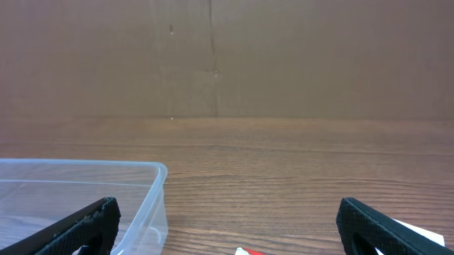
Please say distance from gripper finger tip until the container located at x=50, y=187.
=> approx. 33.1cm
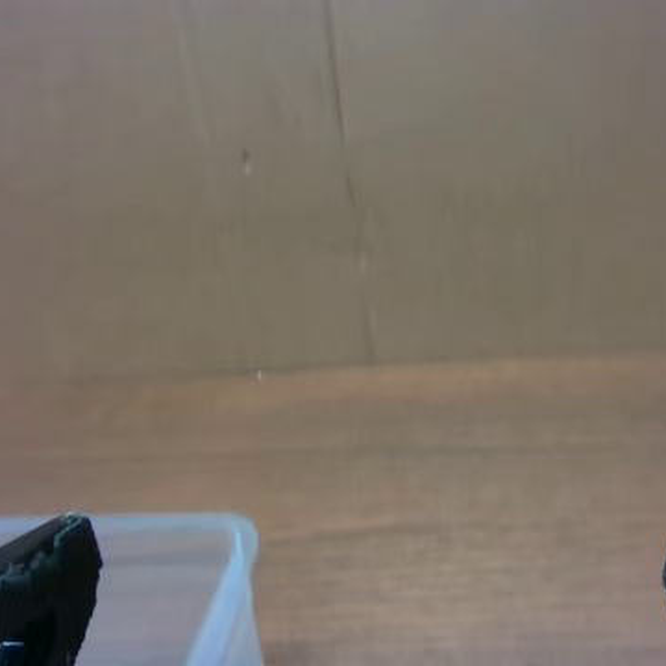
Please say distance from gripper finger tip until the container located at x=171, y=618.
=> approx. 29.0cm
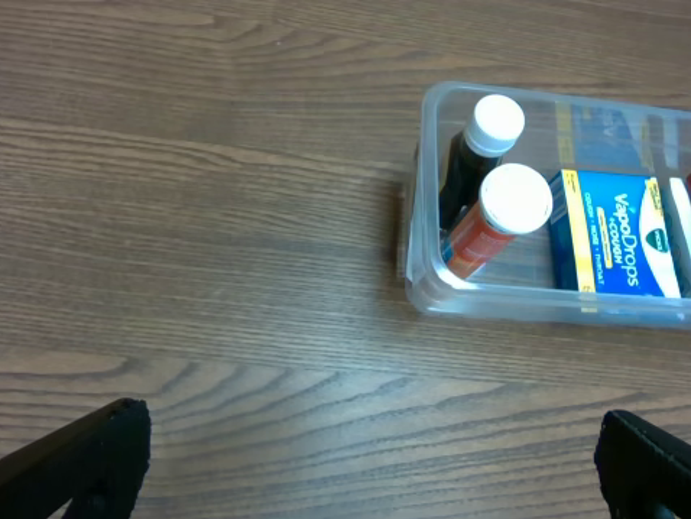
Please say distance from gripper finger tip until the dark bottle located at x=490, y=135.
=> approx. 20.2cm
